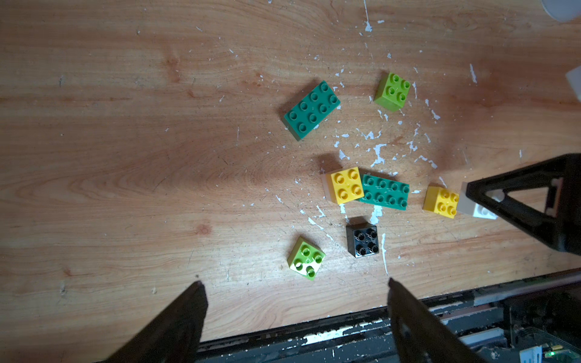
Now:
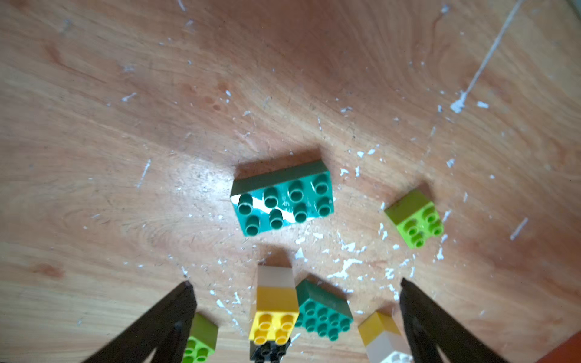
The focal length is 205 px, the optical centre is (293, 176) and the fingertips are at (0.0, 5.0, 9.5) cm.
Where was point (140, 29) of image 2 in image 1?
[219, 67]
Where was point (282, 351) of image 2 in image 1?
[374, 241]
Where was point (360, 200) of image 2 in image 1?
[354, 100]
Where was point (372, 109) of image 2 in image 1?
[328, 50]
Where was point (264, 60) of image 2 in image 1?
[270, 55]
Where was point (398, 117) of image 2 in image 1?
[344, 48]
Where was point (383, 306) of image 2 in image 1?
[430, 178]
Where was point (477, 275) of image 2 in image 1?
[480, 120]
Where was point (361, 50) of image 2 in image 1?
[307, 30]
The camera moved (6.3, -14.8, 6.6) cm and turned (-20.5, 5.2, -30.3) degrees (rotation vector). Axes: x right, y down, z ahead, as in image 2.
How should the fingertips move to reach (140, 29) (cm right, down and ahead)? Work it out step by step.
In image 1: (219, 67)
Lens distortion: small
Without the rotation = (219, 67) rotated by (20.5, -5.2, 30.3) degrees = (283, -102)
Shift in x = 283 - 140 = 143 px
Pixels from centre = 283 - 293 = -10 px
Depth = (focal length * move right - pixels from centre * move ahead) / shift = (205 * 6.3 - (-10) * 6.6) / 143 = (1291.5 - (-66)) / 143 = 1357.5 / 143 = 9.5 cm
Right of the camera ≈ -7.2 cm
Down from the camera ≈ -6.4 cm
Offset = (right, down, depth) - fingertips = (-7.2, -6.4, 9.5) - (0.0, 5.0, 9.5) = (-7.2, -11.4, 0.0) cm
Between the fingers? no
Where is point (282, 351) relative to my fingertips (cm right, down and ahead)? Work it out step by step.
In image 1: (374, 241)
Lens distortion: small
Without the rotation = (374, 241) rotated by (20.5, -5.2, 30.3) degrees = (328, 192)
Shift in y = 192 - 351 = -159 px
Pixels from centre = 192 - 176 = 16 px
Depth = (focal length * move down - pixels from centre * move ahead) / shift = (205 * (-14.8) - 16 * 6.6) / (-159) = (-3034 - 105.6) / (-159) = -3139.6 / (-159) = 19.7 cm
Right of the camera ≈ -1.1 cm
Down from the camera ≈ 15.8 cm
Offset = (right, down, depth) - fingertips = (-1.1, 15.8, 19.7) - (0.0, 5.0, 9.5) = (-1.1, 10.8, 10.2) cm
Between the fingers? no
